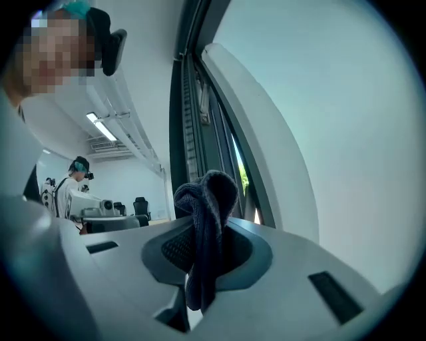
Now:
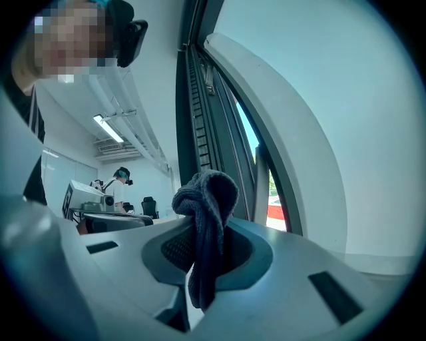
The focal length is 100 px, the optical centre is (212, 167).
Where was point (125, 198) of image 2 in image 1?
[116, 198]
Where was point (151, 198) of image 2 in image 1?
[143, 198]
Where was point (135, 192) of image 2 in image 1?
[126, 191]
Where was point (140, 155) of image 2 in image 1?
[132, 154]
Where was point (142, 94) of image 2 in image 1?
[135, 100]
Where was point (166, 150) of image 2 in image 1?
[159, 152]
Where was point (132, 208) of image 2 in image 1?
[124, 208]
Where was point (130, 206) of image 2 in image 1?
[121, 206]
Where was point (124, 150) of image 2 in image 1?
[116, 149]
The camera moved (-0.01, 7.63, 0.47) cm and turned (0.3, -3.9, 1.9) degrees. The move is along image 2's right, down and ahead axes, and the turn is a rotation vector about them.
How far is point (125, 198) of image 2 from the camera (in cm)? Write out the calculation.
In image 1: (116, 198)
Lens distortion: too large to triangulate
Depth by eye ≈ 285.8 cm
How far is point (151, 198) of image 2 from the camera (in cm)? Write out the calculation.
In image 1: (143, 198)
Lens distortion: too large to triangulate
Depth by eye ≈ 308.1 cm
